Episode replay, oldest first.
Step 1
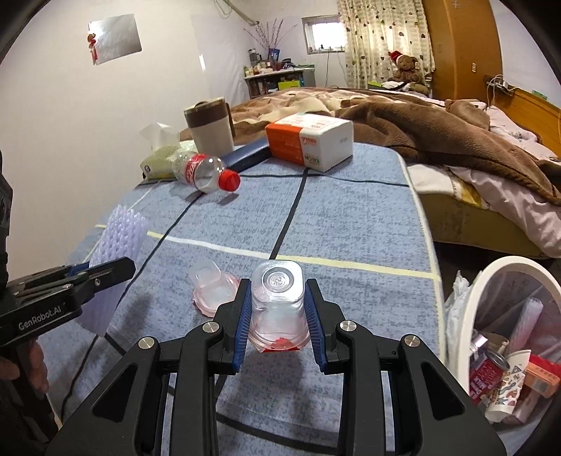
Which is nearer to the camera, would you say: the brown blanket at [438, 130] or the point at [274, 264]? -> The point at [274, 264].
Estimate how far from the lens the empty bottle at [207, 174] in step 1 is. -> 30.9 centimetres.
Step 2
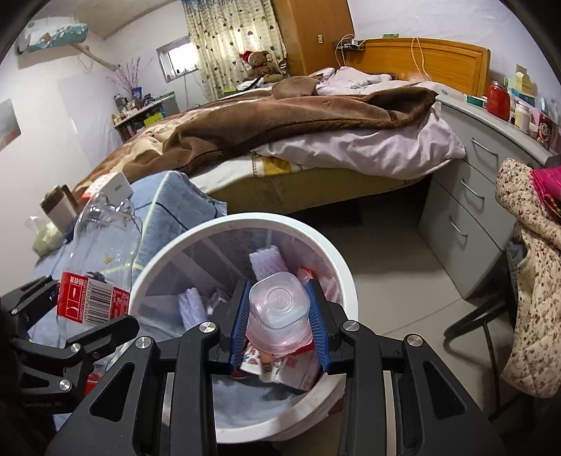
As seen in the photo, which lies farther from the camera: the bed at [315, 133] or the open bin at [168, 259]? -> The bed.
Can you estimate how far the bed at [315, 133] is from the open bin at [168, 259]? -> 48.8 centimetres.
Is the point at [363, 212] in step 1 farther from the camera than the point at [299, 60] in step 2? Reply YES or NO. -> NO.
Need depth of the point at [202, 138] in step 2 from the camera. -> 64.7 centimetres.
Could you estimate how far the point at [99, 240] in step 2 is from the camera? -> 31.4 centimetres.
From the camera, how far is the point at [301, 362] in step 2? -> 17.0 centimetres.
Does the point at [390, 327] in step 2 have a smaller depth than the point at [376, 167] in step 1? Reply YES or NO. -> NO.
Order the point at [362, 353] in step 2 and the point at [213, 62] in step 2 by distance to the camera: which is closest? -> The point at [362, 353] in step 2.
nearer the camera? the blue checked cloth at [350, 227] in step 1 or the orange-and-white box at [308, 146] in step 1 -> The blue checked cloth.
